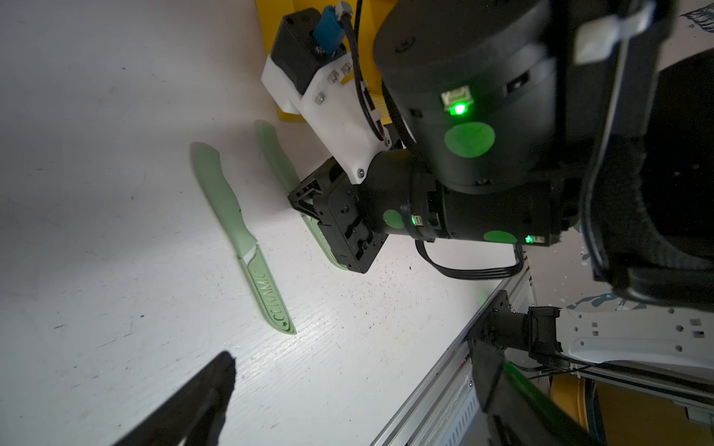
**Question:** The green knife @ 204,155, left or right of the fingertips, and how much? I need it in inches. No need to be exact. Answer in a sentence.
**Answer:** The arm's lateral step to align the jaws with the green knife @ 204,155 is 5 in left.

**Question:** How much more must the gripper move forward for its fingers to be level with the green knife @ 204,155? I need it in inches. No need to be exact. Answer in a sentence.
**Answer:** Looking down the gripper's axis, the fingertips are behind the green knife @ 204,155 by 6 in.

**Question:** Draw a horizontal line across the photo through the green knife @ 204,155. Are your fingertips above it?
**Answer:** No.

